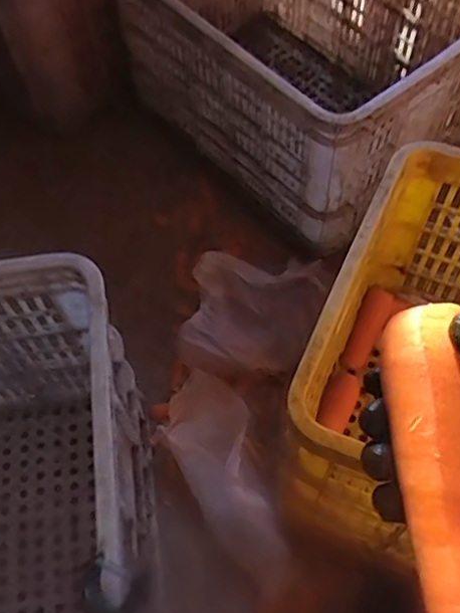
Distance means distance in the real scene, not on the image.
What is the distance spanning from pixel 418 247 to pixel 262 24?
65.9 centimetres

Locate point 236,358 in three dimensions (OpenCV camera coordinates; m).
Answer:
(0.009, 0.071, 0.818)

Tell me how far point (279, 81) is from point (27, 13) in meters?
0.44

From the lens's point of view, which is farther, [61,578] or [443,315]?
[61,578]

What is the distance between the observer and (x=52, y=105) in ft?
3.37

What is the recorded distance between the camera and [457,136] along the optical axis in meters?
0.92

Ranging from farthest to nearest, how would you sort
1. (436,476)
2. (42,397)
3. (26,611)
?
(42,397)
(26,611)
(436,476)

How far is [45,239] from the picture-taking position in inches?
41.26

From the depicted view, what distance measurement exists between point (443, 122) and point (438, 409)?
2.443 ft

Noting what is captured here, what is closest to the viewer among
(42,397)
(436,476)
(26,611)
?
(436,476)

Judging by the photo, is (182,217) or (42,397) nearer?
(42,397)

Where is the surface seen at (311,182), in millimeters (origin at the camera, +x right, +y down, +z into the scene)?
(107, -161, 805)

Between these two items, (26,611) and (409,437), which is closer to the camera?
(409,437)

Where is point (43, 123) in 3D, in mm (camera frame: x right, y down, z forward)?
(-315, -307, 1050)

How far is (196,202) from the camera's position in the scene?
3.256 feet

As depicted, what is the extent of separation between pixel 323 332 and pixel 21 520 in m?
0.44

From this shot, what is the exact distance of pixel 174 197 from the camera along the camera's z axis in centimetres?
101.0

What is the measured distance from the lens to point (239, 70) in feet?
2.58

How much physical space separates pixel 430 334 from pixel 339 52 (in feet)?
3.17

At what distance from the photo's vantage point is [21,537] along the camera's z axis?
68.8 cm

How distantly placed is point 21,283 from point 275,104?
15.26 inches

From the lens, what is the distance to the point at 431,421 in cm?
24.3

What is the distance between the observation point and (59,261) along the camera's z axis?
1.818 ft
